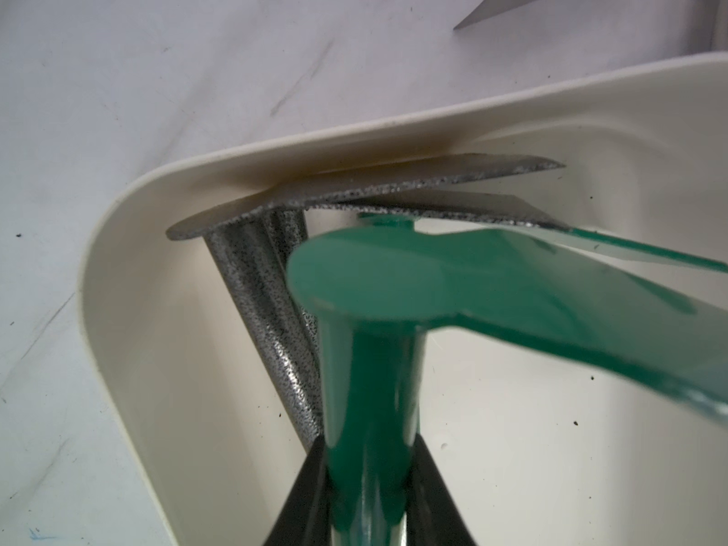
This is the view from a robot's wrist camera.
Operator: Calculate the distance from the spot at pixel (46,75) to the spot at pixel (17,29). In inches, please.
Robot: 0.8
Operator: 5in — is the spot at pixel (619,486) closer than that to the camera?
Robot: Nope
Operator: Depth-wise, which is further back, the spot at pixel (69,240) or the spot at pixel (376,472)?
Robot: spot at pixel (69,240)
Operator: Is the spot at pixel (46,75) in excess of 4in from the lens?
Robot: Yep
Operator: The spot at pixel (344,485) is how far from the camera (inches)?
Robot: 2.8
Operator: does the camera sit more than 2.8in from the spot at pixel (17,29)
Robot: Yep
